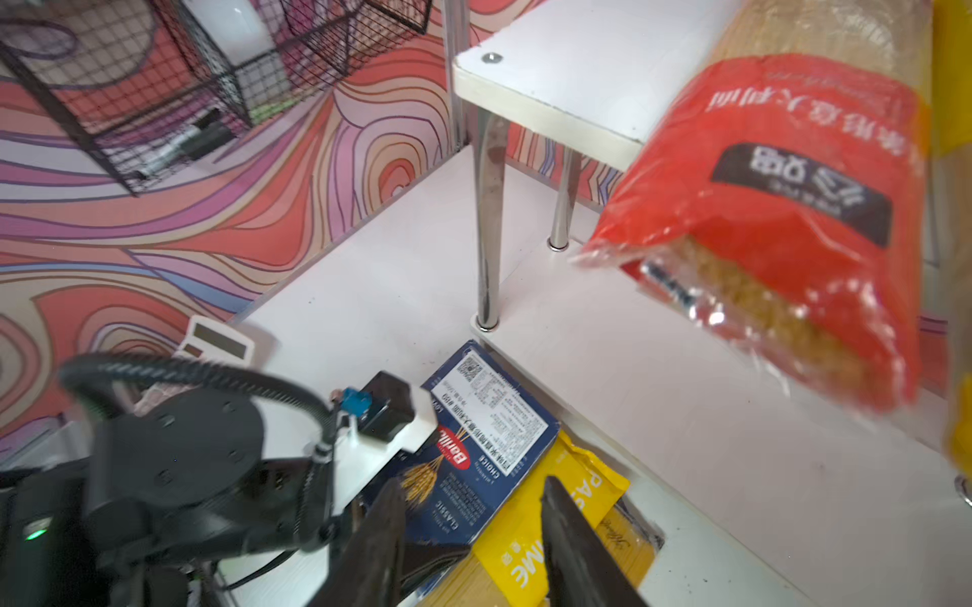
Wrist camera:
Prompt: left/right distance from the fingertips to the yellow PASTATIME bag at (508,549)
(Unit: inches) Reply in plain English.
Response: About 1.4 in right.

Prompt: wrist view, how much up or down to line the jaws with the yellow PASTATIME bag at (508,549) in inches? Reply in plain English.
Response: I'd say 10.4 in down.

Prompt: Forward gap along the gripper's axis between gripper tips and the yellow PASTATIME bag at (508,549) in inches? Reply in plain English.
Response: 5.4 in more.

